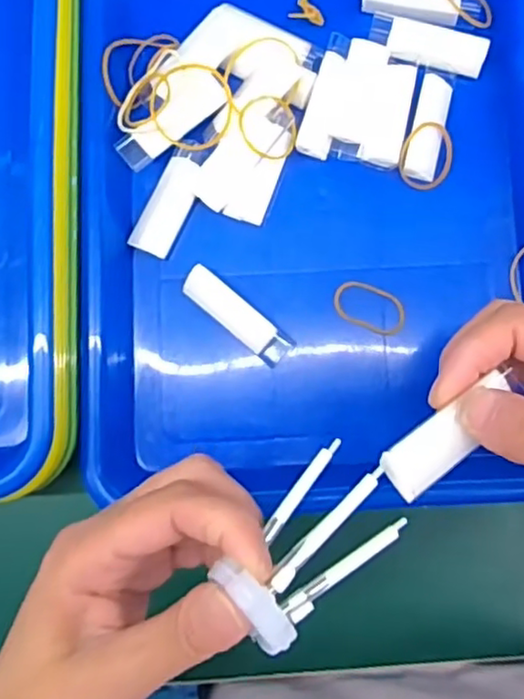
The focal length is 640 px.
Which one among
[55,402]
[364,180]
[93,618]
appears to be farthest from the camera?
[364,180]

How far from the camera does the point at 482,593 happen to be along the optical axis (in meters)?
0.357

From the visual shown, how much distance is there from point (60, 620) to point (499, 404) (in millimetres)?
165

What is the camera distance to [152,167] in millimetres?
362

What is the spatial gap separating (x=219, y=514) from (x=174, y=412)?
0.460ft

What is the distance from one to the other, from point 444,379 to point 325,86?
0.189 meters

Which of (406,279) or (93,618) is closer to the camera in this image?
(93,618)

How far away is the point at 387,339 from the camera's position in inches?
13.49

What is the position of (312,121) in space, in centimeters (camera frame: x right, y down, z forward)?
(2.8, -12.6, 33.9)

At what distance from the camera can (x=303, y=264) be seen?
1.162 feet

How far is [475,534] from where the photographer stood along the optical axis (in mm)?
359

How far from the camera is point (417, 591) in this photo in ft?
1.185

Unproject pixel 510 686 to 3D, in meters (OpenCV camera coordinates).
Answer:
(0.118, 0.157, 0.308)

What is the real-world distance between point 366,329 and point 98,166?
16.7 centimetres

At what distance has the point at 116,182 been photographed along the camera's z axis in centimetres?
35.5

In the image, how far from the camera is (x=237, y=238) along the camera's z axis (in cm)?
35.6

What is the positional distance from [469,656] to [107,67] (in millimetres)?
374

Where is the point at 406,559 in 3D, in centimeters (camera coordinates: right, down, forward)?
(8.2, 11.4, 36.2)

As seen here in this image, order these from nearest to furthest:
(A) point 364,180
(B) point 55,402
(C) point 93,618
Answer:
1. (C) point 93,618
2. (B) point 55,402
3. (A) point 364,180

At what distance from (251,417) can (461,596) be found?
6.02 inches

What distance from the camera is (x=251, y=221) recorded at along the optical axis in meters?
0.352

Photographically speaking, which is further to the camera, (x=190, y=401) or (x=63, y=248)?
(x=190, y=401)
